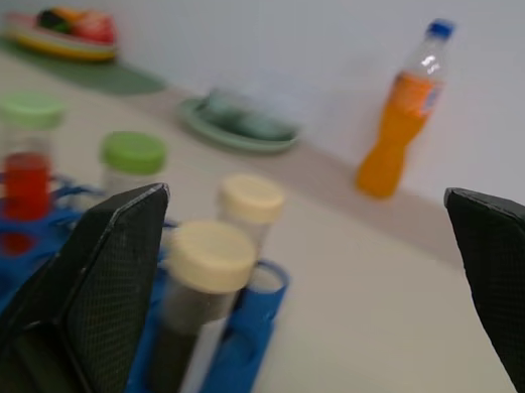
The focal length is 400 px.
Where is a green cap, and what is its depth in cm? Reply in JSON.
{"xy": [134, 153], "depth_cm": 20.7}
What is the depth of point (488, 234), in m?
0.081
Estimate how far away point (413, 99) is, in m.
0.515
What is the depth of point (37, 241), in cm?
23.3
